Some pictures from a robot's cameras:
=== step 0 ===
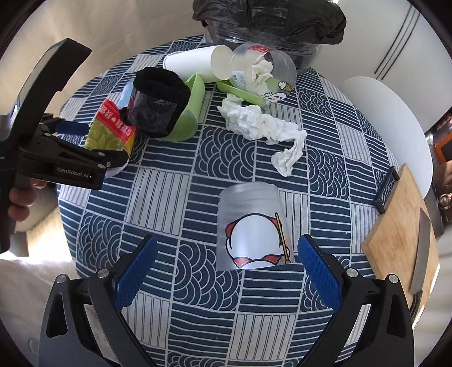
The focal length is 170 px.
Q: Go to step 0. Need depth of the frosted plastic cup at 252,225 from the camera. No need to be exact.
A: Its depth is about 12 centimeters.
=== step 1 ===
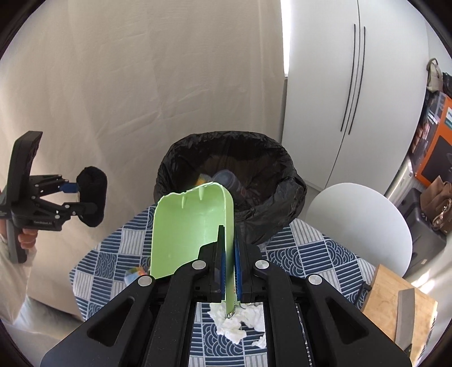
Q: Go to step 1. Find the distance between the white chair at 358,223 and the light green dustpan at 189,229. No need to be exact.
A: Roughly 50 centimeters.
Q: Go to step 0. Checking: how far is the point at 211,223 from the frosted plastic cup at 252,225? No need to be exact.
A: The distance is about 7 centimeters.
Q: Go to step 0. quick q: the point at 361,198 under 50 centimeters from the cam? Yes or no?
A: yes
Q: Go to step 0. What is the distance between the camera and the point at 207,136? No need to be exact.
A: About 22 centimeters.
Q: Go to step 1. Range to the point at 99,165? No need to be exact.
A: Estimated at 46 centimeters.
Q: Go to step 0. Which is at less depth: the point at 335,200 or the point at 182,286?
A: Closer: the point at 182,286
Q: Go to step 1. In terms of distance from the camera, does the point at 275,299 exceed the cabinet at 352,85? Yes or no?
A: no
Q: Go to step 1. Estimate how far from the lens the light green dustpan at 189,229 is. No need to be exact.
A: 15 centimeters from the camera.
